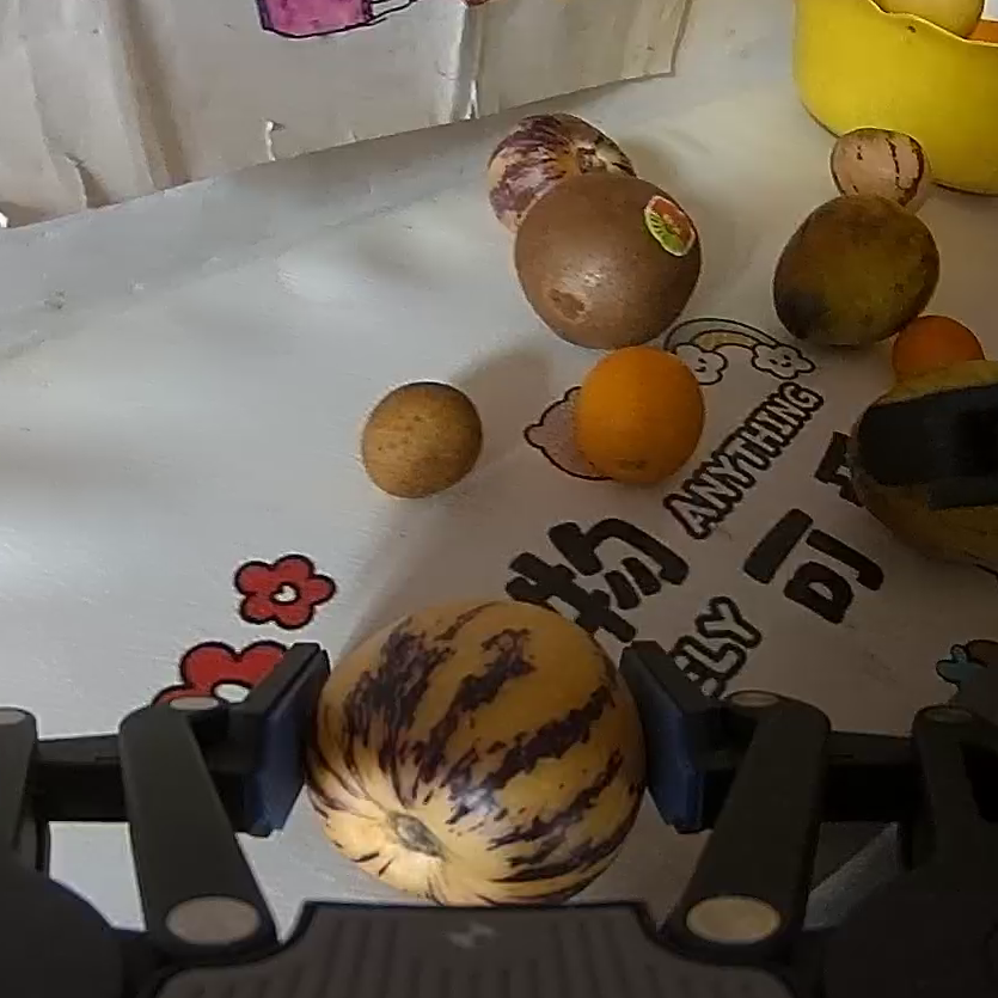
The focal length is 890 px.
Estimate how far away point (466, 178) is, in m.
0.35
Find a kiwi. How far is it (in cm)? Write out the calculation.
Pixel: (607, 253)
Opposite edges: (524, 219), (687, 301)
Span in the image = sqrt((687 - 524)^2 + (301 - 219)^2) = 182 px
Real span: about 5.5 cm
Distance from the camera = focal length * real span / span in the image = 890 * 5.5 / 182 = 26.9 cm
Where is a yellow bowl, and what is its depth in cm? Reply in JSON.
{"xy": [992, 114], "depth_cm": 37.8}
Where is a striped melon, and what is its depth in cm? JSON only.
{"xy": [475, 760], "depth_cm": 10.7}
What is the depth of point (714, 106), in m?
0.48
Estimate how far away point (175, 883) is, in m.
0.06
